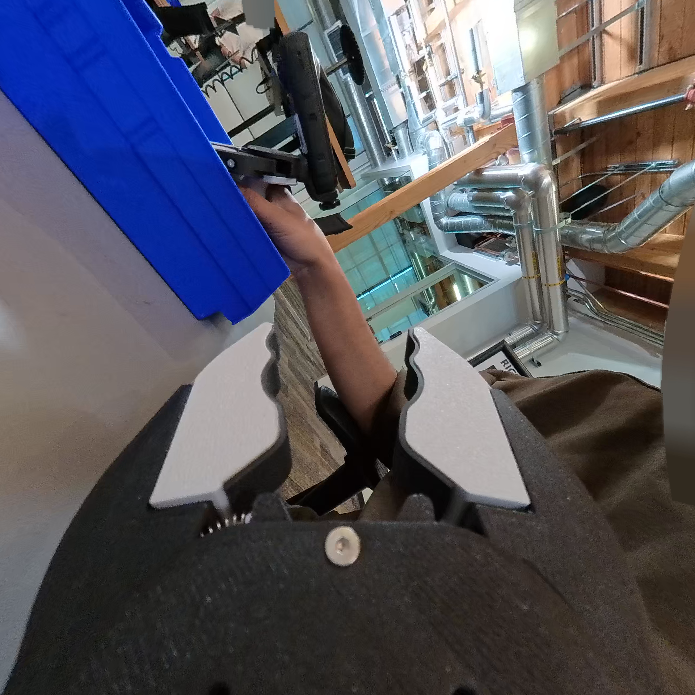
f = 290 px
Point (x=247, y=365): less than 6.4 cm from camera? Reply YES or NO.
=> NO
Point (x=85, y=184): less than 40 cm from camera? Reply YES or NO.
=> YES
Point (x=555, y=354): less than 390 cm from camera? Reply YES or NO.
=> YES
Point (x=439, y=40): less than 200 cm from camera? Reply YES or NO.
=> NO
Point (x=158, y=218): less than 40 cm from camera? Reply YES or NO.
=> YES
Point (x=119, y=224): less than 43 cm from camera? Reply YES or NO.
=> YES
